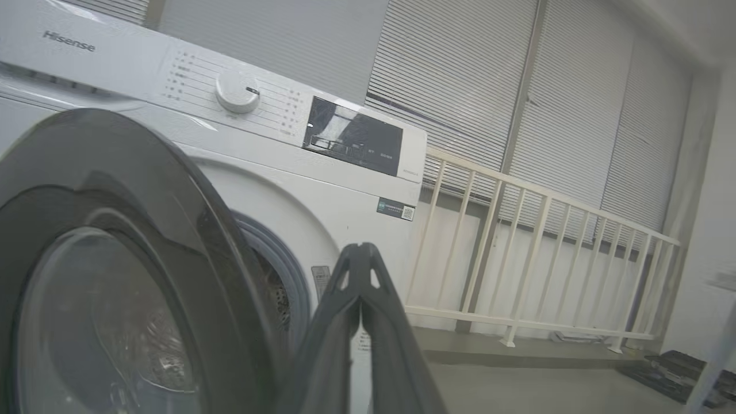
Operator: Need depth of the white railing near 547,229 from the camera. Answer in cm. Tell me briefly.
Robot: The distance between the lens and the white railing near 547,229 is 150.8 centimetres.
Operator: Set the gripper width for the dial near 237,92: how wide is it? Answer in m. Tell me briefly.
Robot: For the dial near 237,92, the width is 0.052 metres.
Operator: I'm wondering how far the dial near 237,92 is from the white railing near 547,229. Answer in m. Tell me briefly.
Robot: The distance from the white railing near 547,229 to the dial near 237,92 is 1.634 metres.
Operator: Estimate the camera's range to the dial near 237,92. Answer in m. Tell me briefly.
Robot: Measured from the camera, the dial near 237,92 is 0.358 metres away.
